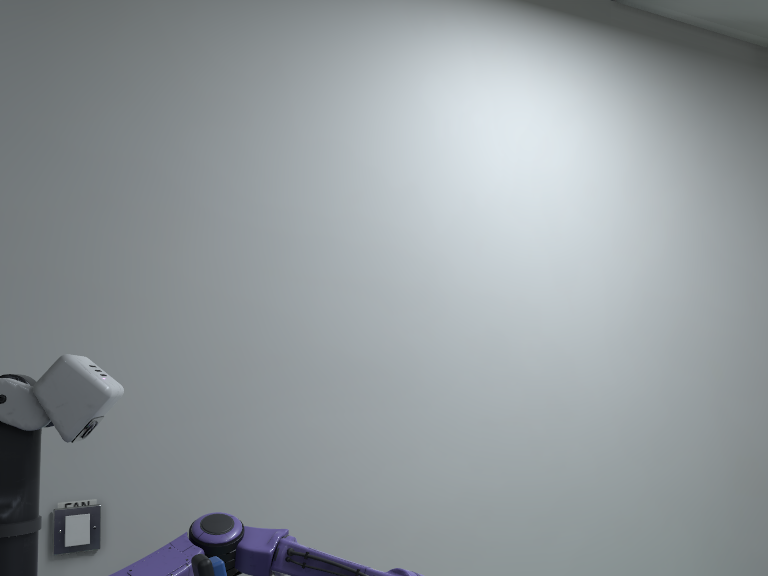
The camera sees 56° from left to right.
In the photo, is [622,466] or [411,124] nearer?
[411,124]

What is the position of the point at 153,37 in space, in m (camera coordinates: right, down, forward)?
(-0.510, -0.554, 1.593)

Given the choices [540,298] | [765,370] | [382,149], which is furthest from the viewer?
[765,370]

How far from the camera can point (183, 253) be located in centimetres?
156.5

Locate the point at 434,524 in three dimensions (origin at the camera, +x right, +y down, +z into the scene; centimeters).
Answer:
(12.5, 58.3, 177.6)

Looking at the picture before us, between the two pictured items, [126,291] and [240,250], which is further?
[240,250]

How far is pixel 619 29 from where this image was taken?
2.324 meters

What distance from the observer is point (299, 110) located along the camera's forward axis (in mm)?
1742

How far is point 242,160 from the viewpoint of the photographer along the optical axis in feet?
5.434

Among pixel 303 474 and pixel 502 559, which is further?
pixel 502 559

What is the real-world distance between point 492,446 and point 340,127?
0.909 meters

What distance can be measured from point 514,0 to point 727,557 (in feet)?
6.013

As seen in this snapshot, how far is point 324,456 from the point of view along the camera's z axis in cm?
166.2

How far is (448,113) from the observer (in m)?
1.954

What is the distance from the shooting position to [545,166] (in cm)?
209.8

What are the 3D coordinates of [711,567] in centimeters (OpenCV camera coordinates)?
(100.9, 86.1, 221.8)

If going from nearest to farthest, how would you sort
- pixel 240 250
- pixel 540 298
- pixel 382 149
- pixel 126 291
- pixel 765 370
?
pixel 126 291 → pixel 240 250 → pixel 382 149 → pixel 540 298 → pixel 765 370

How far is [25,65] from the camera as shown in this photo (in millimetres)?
1460

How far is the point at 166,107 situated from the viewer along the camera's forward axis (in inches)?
62.50

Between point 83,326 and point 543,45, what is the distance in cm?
152.1

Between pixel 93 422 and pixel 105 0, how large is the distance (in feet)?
3.635

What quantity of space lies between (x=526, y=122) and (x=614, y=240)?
0.456 meters

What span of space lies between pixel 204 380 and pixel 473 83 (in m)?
1.098
